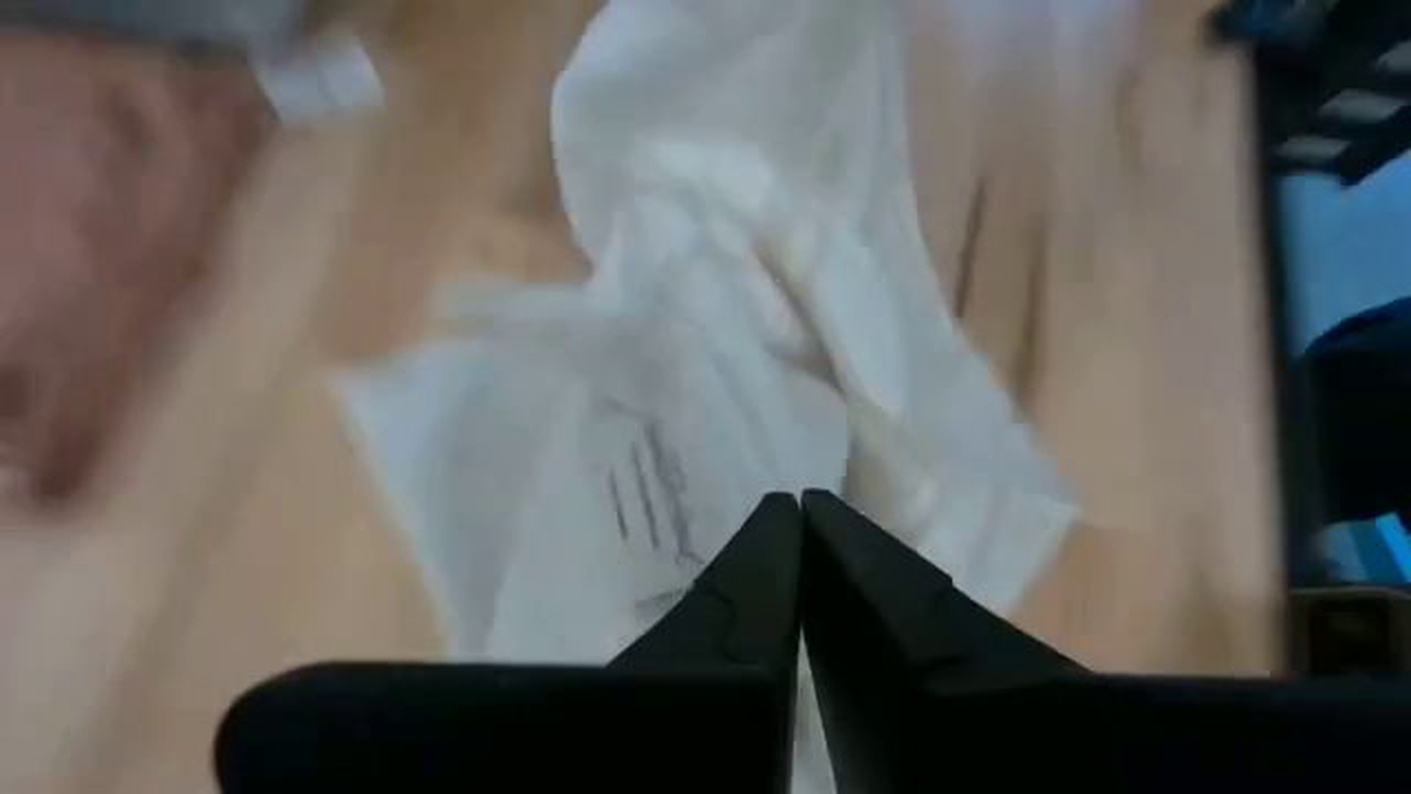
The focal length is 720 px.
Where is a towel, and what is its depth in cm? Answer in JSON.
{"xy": [739, 477], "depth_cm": 28.2}
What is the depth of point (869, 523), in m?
0.091
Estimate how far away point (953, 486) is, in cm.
28.5
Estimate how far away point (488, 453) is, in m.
0.282
